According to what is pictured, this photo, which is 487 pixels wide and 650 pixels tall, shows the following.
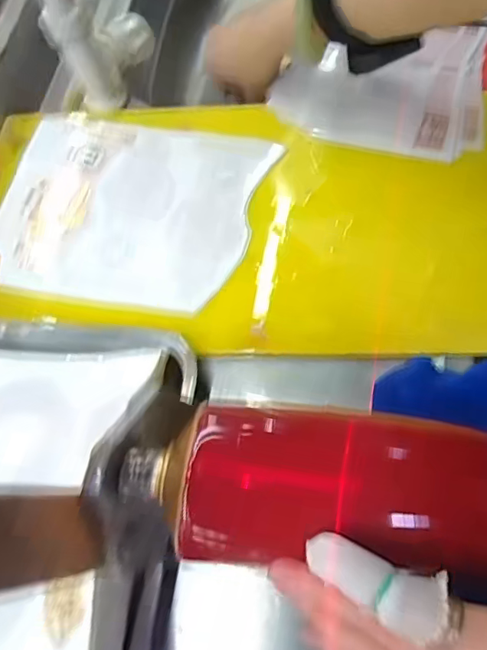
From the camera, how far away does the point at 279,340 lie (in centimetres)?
40.0

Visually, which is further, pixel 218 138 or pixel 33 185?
pixel 33 185

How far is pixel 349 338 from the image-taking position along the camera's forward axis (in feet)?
1.257

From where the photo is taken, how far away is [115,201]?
478 mm

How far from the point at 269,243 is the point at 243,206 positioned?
44 millimetres

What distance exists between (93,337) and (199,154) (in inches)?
7.24

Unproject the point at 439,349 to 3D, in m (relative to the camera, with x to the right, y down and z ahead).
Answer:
(0.151, 0.017, 0.361)

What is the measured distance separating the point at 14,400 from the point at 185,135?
26.3 centimetres

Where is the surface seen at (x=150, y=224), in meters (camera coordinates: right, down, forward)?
(-0.072, -0.090, 0.457)

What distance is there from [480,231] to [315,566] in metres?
0.283

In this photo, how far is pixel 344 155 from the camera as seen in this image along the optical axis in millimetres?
429

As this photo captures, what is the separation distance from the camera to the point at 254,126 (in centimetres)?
46.2

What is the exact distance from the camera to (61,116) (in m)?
0.530

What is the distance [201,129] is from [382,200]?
0.185 meters

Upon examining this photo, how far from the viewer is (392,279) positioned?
0.391 meters

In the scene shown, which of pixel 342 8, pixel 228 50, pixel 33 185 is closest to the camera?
pixel 342 8

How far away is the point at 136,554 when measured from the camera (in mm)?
304

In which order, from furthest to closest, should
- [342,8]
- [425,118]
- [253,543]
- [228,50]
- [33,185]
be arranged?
1. [33,185]
2. [228,50]
3. [425,118]
4. [342,8]
5. [253,543]

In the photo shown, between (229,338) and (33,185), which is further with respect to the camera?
(33,185)

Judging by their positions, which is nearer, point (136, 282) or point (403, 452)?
point (403, 452)

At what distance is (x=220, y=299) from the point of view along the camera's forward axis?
42.1 centimetres

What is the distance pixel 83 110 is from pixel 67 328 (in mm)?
232

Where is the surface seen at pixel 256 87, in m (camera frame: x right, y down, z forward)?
(0.018, -0.235, 0.487)
